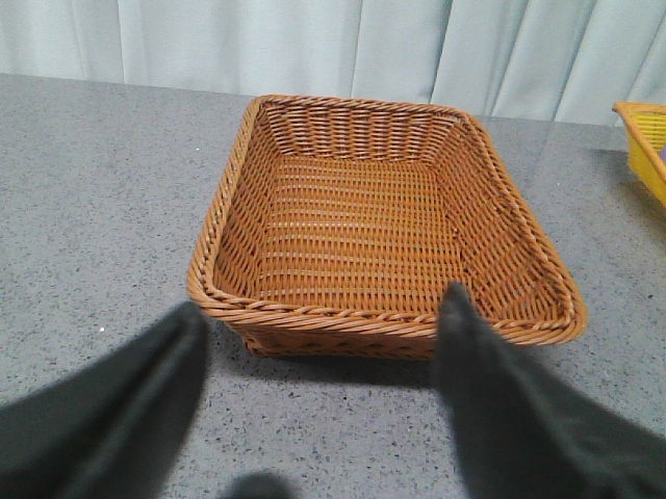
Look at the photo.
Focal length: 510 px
[INFO] shallower of the spot at pixel 596,361 and the spot at pixel 17,207: spot at pixel 596,361
[INFO] sensor-to-spot at pixel 365,289 distance (centimetres): 39
[INFO] the spot at pixel 76,262 distance to camera (centimetres): 40
[INFO] camera depth of the spot at pixel 235,359 (centimetres): 34
